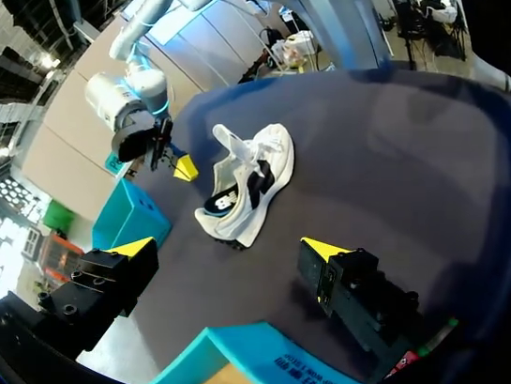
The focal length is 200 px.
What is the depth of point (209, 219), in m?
0.336
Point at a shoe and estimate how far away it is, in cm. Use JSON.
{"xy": [256, 168], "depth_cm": 37.7}
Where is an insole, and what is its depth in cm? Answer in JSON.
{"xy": [221, 203], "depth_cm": 36.6}
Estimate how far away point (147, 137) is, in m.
0.344
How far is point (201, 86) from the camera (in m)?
2.368
